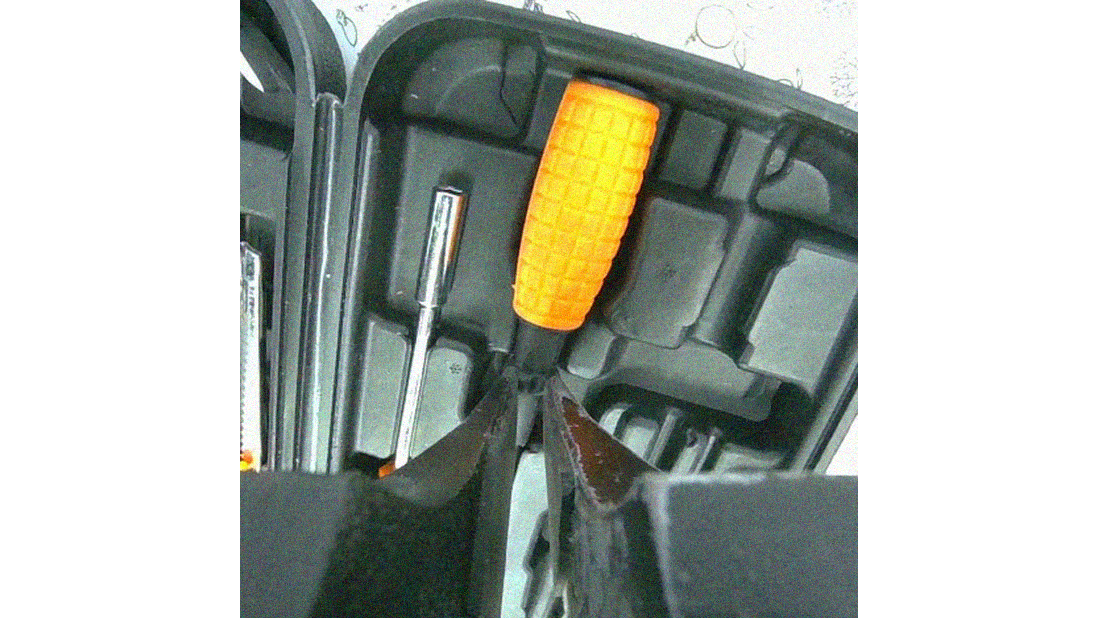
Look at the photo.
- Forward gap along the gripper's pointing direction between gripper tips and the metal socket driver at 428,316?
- 1.8 centimetres
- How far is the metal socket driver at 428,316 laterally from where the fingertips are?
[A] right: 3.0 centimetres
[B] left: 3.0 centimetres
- B
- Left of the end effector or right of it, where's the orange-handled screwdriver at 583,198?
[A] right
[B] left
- A
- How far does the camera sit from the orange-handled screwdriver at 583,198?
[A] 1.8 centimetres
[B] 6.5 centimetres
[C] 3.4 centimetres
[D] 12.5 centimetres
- D
